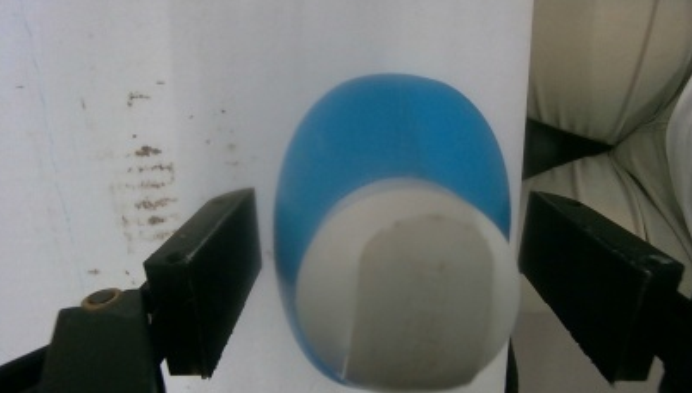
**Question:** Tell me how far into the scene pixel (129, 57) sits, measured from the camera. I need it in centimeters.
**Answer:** 22.8

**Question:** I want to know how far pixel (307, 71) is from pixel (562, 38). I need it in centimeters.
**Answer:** 24.8

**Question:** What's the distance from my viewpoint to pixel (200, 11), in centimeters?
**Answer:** 22.1

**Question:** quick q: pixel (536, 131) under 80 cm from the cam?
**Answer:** Yes

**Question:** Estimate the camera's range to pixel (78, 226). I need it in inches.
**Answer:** 9.9

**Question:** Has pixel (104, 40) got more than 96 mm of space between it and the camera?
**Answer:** Yes

